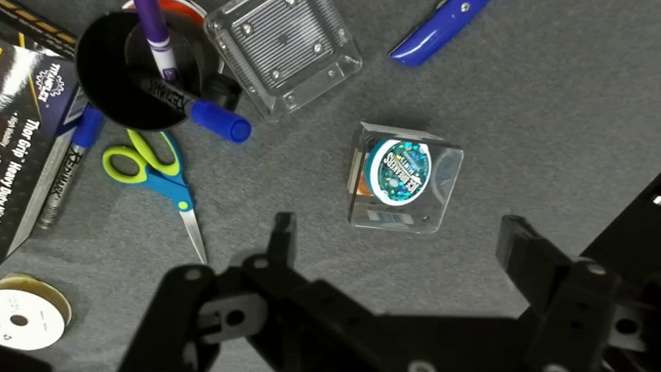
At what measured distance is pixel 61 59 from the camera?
0.31 m

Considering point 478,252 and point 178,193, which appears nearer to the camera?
point 178,193

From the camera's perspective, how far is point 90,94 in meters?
0.26

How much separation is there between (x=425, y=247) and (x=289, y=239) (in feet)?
1.36

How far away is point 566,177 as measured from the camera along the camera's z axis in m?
0.49

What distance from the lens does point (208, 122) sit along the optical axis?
0.747 ft

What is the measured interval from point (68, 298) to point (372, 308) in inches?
15.79

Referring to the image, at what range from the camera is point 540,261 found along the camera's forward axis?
0.13 meters

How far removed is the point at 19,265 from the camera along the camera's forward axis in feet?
1.49

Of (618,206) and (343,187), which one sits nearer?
(343,187)

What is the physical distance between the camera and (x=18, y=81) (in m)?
0.32

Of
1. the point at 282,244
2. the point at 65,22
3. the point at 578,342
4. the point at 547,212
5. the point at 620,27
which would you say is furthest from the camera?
the point at 547,212

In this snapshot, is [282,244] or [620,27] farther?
[620,27]

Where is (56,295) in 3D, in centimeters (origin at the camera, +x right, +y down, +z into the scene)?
(-34.0, 13.3, 47.1)

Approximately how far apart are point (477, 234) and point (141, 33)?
45.4 cm

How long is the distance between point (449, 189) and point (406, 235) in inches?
4.83

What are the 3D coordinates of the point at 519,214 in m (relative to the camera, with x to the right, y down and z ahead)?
(0.255, 0.035, 0.511)

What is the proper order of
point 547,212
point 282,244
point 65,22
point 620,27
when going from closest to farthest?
point 282,244 → point 65,22 → point 620,27 → point 547,212

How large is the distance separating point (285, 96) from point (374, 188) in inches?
5.29

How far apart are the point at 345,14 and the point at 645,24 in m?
0.33

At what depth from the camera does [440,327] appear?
9.1cm

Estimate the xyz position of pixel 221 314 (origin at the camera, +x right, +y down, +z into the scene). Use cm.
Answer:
(-3.1, 3.6, 11.0)

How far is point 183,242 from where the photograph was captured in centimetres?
46.6
